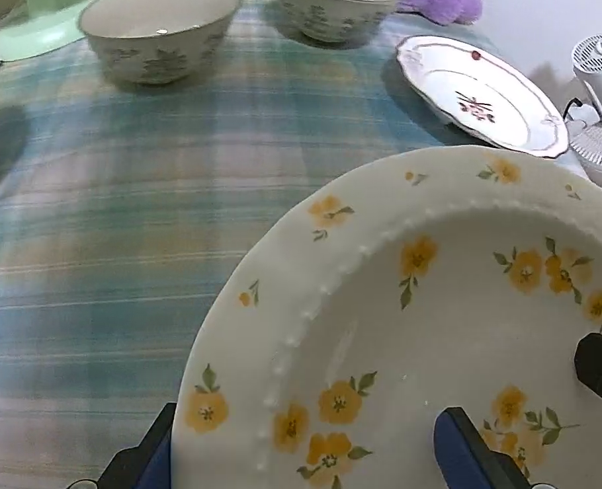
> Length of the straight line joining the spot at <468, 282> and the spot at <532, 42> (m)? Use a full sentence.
In the real scene, the spot at <468, 282> and the spot at <532, 42> are separated by 0.708m, point to point.
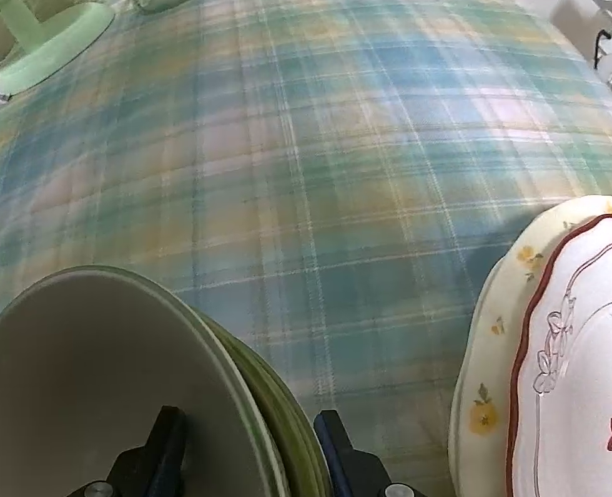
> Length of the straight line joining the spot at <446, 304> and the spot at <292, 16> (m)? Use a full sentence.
In the real scene, the spot at <446, 304> and the spot at <292, 16> are separated by 0.273m, point to point.
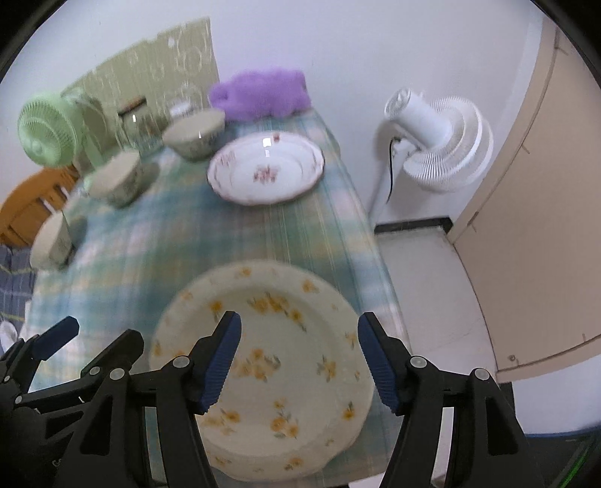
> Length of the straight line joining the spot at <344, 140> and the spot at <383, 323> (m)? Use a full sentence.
In the real scene, the spot at <344, 140> and the spot at <383, 323> are separated by 0.588m, point to point.
